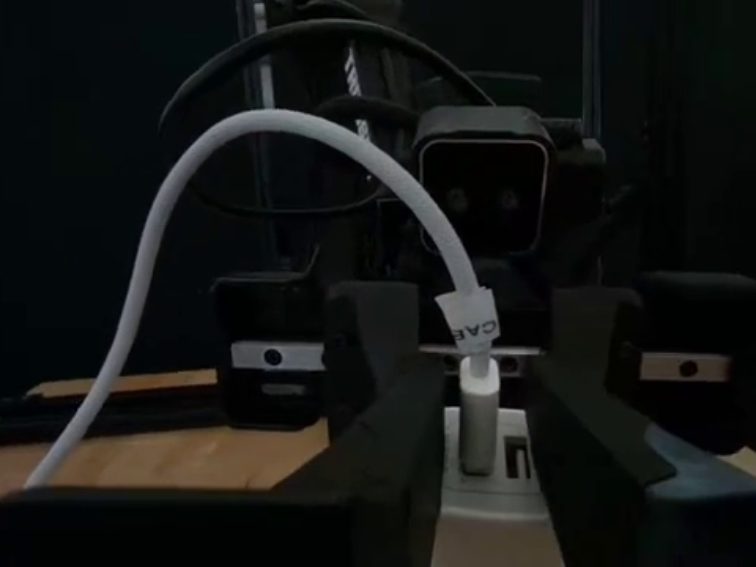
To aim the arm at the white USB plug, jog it 0.2 centimeters to the left and 0.2 centimeters down.
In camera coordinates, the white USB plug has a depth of 10.0 centimeters.
